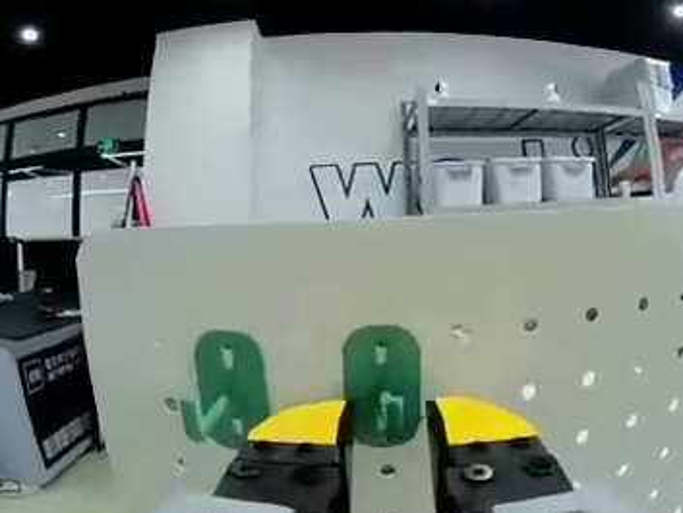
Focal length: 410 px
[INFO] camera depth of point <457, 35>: 252cm
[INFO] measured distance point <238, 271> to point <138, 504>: 12cm
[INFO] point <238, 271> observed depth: 13cm
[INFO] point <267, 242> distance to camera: 13cm
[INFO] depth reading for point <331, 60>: 254cm
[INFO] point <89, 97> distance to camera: 301cm
